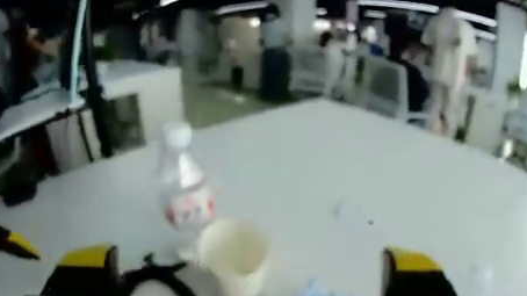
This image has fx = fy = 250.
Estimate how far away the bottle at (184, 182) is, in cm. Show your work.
Actual span ≈ 4.9 cm
Edge pixels: (160, 190), (205, 177)
Span in pixels = √((205 - 160)² + (190 - 177)²) = 47 px
Distance from the camera = focal length · actual span / span in pixels = 250 · 4.9 / 47 = 26.1 cm
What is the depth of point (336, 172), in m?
0.49
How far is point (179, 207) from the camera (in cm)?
24.4
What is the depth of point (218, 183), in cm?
45.5
